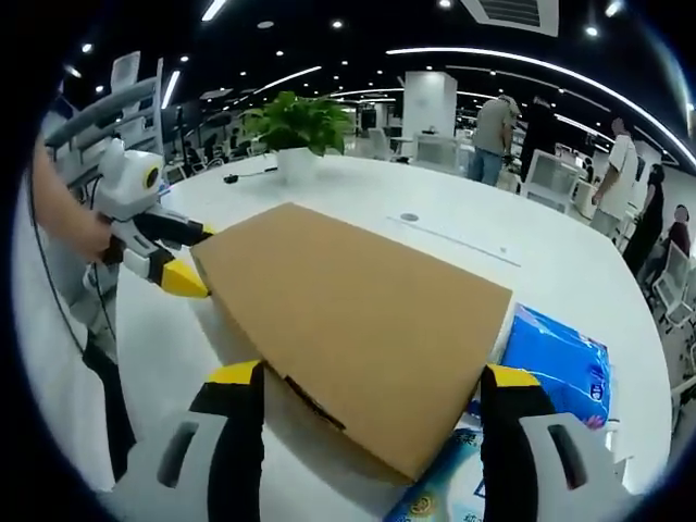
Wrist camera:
Depth to the closed brown cardboard shoe box @ x=348, y=315, please. Measure in m. Digits only.
0.13
I want the one farther from the camera, the spot at pixel x=492, y=88 or the spot at pixel x=334, y=322.
spot at pixel x=492, y=88
What's the range from the camera to the spot at pixel x=311, y=85 (m)? Digits only.
4.95
